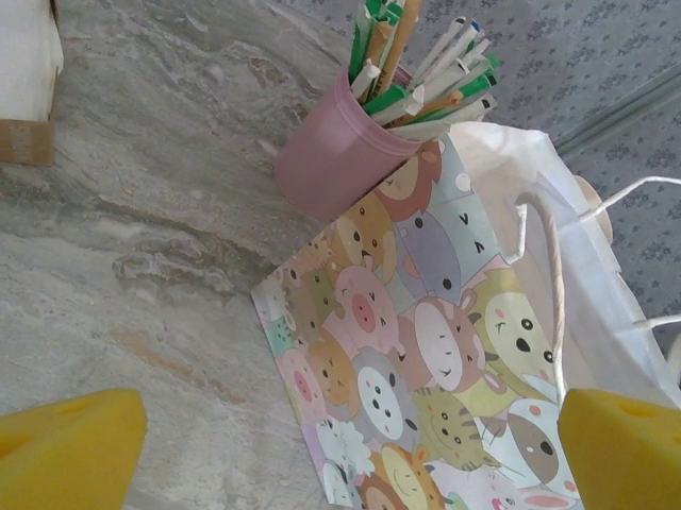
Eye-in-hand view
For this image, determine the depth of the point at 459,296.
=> 21.6 centimetres
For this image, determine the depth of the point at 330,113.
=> 38.5 centimetres
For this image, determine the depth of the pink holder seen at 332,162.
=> 41.2 centimetres
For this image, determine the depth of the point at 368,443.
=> 31.0 centimetres
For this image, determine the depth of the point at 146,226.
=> 37.9 centimetres
